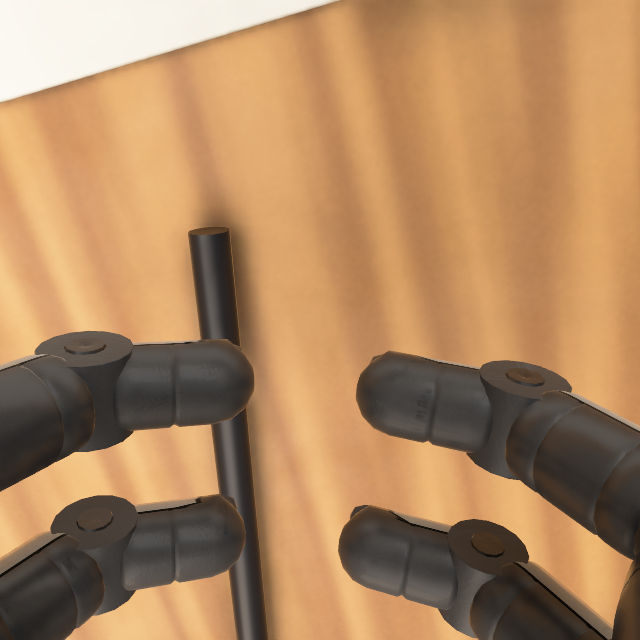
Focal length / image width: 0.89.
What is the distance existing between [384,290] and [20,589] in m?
0.12

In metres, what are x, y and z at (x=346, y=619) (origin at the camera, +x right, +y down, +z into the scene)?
(0.010, 0.117, 0.224)

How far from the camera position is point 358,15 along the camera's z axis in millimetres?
152

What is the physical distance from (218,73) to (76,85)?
0.04m

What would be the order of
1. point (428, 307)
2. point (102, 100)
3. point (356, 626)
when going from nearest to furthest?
point (102, 100) < point (428, 307) < point (356, 626)

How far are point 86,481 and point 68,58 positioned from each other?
136 millimetres

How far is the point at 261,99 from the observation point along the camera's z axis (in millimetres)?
159

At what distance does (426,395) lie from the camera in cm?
10.2

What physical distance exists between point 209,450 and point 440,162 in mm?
120

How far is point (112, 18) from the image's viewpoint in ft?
0.49

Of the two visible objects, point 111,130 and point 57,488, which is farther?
point 57,488

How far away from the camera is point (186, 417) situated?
0.10 meters

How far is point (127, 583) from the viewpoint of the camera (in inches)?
4.37

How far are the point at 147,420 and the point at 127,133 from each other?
0.10 m

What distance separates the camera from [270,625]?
0.23 meters

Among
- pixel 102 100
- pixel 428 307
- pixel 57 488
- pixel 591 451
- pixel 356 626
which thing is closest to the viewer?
pixel 591 451

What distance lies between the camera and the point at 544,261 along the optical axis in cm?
17.5

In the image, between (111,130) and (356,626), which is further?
(356,626)

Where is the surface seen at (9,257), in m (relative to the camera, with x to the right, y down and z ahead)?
(-0.094, -0.019, 0.174)

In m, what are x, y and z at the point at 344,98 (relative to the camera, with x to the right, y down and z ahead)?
(0.007, -0.061, 0.159)

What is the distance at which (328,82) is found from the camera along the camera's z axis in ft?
0.52

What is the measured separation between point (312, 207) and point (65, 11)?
0.269ft

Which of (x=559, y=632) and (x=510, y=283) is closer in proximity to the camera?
(x=559, y=632)
